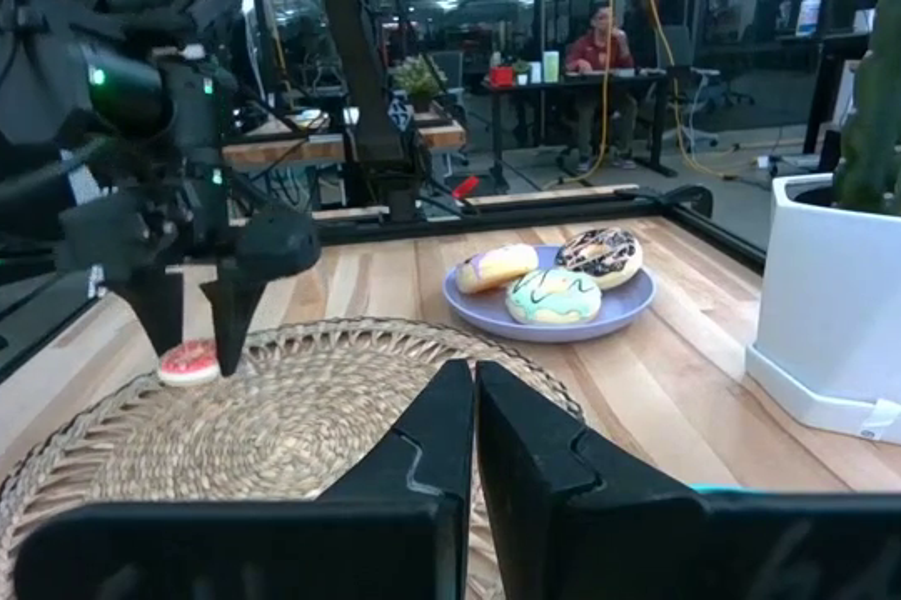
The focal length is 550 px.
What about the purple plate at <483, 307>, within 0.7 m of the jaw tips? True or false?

true

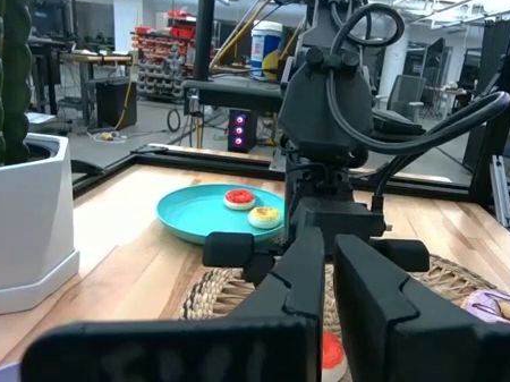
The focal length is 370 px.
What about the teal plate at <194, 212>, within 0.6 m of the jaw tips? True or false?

true

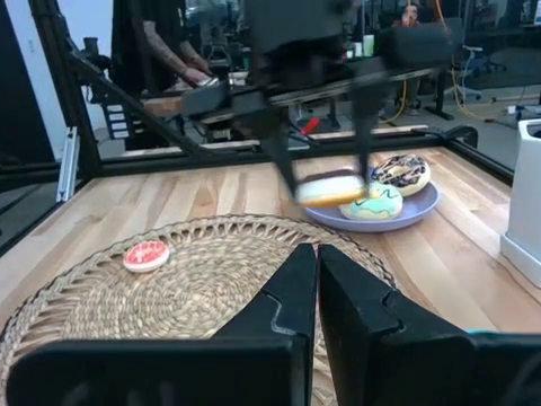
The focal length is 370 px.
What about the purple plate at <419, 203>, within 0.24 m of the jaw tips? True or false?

false

